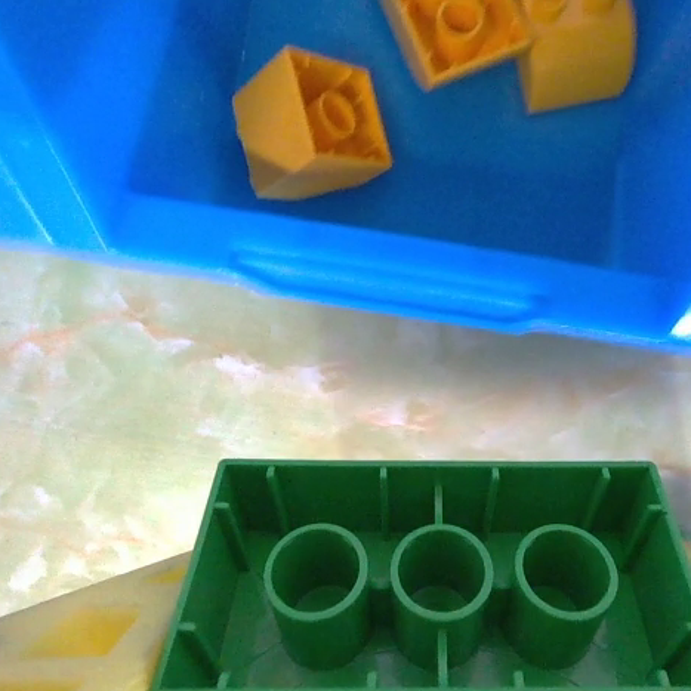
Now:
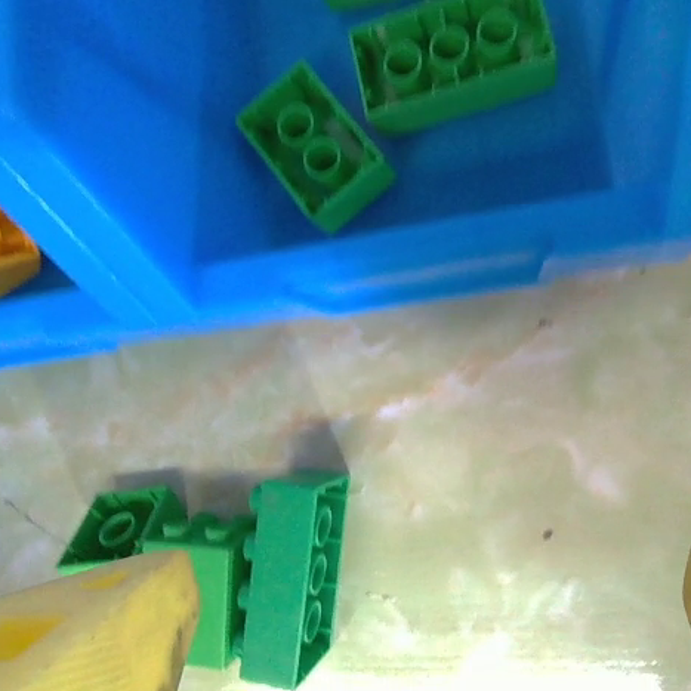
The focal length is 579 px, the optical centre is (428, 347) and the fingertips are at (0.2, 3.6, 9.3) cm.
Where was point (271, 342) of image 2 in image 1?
[646, 367]
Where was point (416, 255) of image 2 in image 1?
out of view
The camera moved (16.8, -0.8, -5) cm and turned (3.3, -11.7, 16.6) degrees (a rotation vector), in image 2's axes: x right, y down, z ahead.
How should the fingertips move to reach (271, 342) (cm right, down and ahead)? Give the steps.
Match in image 1: (646, 367)
Lens distortion: small
Corrected for the turn = (646, 367) rotated by (-3.3, 11.7, -16.6) degrees = (794, 316)
Disparity in x = 794 − 271 = 523 px
Pixels from centre = 794 − 428 = 366 px
Depth = (focal length × move right − pixels from centre × move ahead) ÷ disparity = (579 × 16.8 − 366 × (-5)) ÷ 523 = (9727.2 − (-1830)) ÷ 523 = 11557.2 ÷ 523 = 22.1 cm
Right of the camera = (x − centre x) × depth ÷ focal length = (271 − 428) × 22.1 ÷ 579 = -6.0 cm
Down from the camera = (y − centre y) × depth ÷ focal length = (342 − 347) × 22.1 ÷ 579 = -0.2 cm
Offset = (right, down, depth) − fingertips = (-6.0, -0.2, 22.1) − (0.2, 3.6, 9.3) = (-6.2, -3.8, 12.8) cm
Between the fingers? no
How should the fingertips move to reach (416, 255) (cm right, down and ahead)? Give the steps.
Match in image 1: out of view, so can't triangulate
Depth by eye ≈ 15.4 cm
Right of the camera = (x − centre x) × depth ÷ focal length = (416 − 428) × 15.4 ÷ 579 = -0.3 cm
Down from the camera = (y − centre y) × depth ÷ focal length = (255 − 347) × 15.4 ÷ 579 = -2.4 cm
Offset = (right, down, depth) − fingertips = (-0.3, -2.4, 15.4) − (0.2, 3.6, 9.3) = (-0.5, -6.0, 6.1) cm
Between the fingers? no
